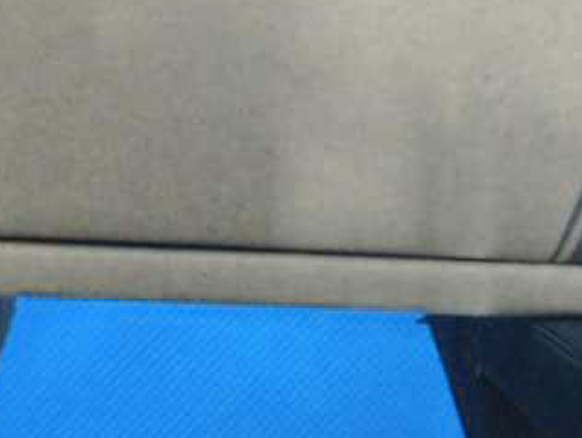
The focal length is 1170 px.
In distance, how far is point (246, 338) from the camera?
205 millimetres

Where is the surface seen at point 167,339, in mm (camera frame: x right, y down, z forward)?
(-22, 21, 204)

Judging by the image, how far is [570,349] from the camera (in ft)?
0.364

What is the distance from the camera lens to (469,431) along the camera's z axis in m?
0.145

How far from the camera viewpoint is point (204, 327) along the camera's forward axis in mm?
204

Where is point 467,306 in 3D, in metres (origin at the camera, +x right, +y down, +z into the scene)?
(0.017, 0.008, 0.112)

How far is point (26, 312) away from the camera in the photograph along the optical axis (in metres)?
0.202

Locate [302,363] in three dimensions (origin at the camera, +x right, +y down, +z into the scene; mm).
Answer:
(2, 25, 206)

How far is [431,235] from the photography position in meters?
0.110

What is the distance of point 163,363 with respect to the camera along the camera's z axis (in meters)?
0.204

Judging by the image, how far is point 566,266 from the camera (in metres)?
0.111

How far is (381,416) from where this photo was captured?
207mm
